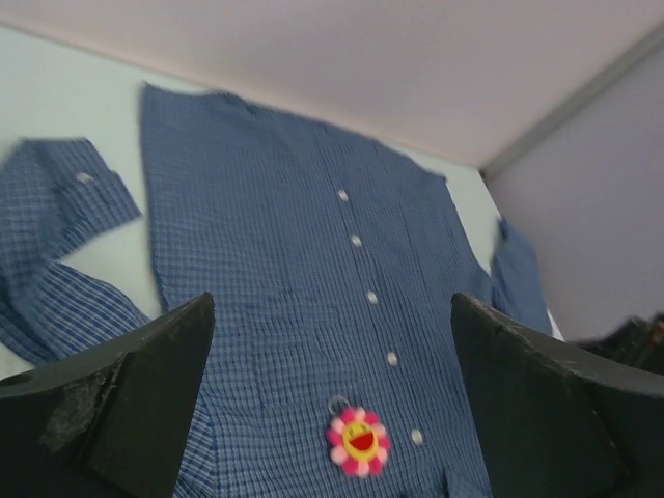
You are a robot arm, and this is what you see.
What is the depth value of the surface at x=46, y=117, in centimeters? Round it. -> Somewhere near 43 centimeters.
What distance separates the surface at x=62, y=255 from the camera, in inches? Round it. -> It's roughly 14 inches from the lens.
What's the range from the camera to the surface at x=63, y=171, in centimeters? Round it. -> 40 centimeters or so.
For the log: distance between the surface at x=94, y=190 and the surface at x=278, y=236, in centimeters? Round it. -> roughly 21 centimeters
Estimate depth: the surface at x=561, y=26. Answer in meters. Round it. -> 0.69 meters or so.
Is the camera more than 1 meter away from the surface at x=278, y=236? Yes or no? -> no
